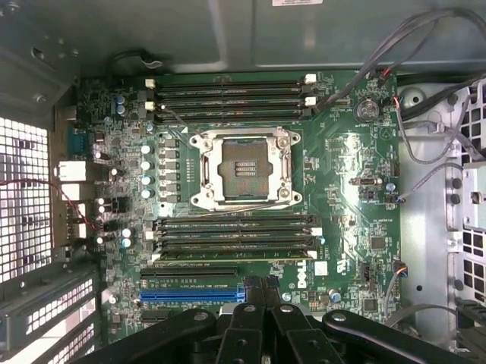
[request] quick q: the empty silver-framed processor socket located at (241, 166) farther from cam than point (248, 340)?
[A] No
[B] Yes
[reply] B
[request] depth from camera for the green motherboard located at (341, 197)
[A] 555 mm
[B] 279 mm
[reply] B
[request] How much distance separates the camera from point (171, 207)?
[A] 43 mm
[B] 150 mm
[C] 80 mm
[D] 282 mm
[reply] D
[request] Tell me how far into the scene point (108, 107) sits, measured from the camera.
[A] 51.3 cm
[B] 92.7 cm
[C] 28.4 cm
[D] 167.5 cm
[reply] C
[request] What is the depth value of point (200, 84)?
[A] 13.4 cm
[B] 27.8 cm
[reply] B
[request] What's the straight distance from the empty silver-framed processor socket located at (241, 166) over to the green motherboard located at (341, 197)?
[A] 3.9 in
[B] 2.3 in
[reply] A
